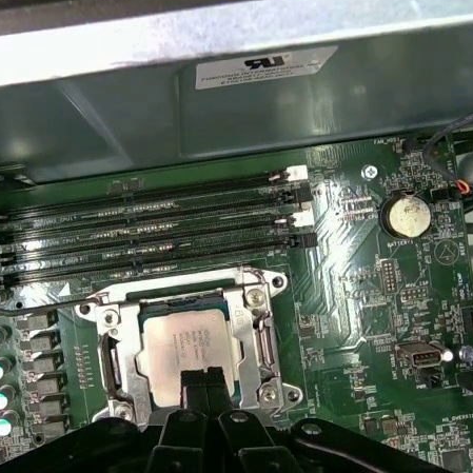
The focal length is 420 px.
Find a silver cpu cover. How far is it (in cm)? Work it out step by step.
Location: (144, 359)
Edges: (99, 360), (274, 338)
Apparent size = sqrt((274 - 99)^2 + (360 - 338)^2) = 176 px
Actual size ≈ 8.3 cm
Depth = focal length * actual size / apparent size = 420 * 8.3 / 176 = 19.8 cm
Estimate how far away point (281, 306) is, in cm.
20.3
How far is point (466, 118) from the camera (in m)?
0.17
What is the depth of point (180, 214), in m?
0.20
